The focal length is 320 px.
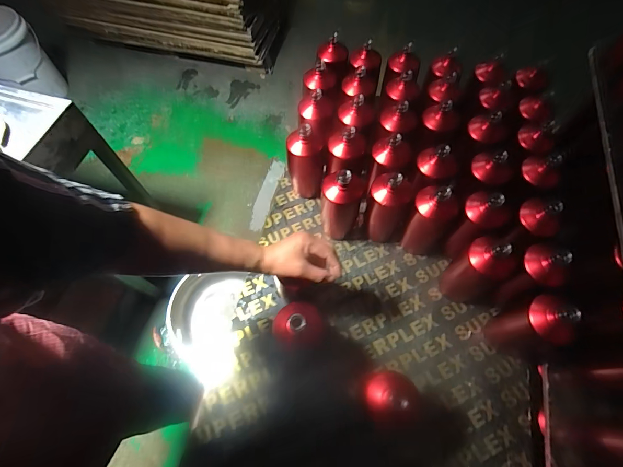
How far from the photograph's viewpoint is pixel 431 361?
2.124 ft

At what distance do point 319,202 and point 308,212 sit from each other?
38 millimetres

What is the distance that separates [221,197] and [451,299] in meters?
1.10

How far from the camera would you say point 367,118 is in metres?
0.76

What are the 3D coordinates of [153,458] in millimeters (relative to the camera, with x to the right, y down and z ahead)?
(-488, 697, 1003)

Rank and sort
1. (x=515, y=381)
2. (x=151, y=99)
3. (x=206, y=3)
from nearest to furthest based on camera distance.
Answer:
(x=515, y=381) < (x=206, y=3) < (x=151, y=99)

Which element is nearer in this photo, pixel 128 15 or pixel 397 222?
pixel 397 222

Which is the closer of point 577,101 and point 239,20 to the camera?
point 577,101

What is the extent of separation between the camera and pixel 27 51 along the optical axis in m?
1.40

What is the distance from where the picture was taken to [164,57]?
1.69 m

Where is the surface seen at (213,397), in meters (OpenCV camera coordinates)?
(-0.187, 0.313, 0.619)

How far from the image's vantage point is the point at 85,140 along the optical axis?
31.58 inches

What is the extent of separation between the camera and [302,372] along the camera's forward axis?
2.148 ft

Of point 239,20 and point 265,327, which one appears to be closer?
point 265,327

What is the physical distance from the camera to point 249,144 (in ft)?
5.12

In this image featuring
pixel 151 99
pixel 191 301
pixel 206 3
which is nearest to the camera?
pixel 191 301

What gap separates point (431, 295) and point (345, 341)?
21.2 cm

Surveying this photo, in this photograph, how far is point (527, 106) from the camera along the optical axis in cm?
71.3

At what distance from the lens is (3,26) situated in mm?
1344

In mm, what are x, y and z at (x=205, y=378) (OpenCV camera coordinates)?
(-324, 445, 996)

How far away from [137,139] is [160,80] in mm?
429

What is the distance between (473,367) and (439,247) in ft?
0.83

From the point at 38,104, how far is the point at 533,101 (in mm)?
1108
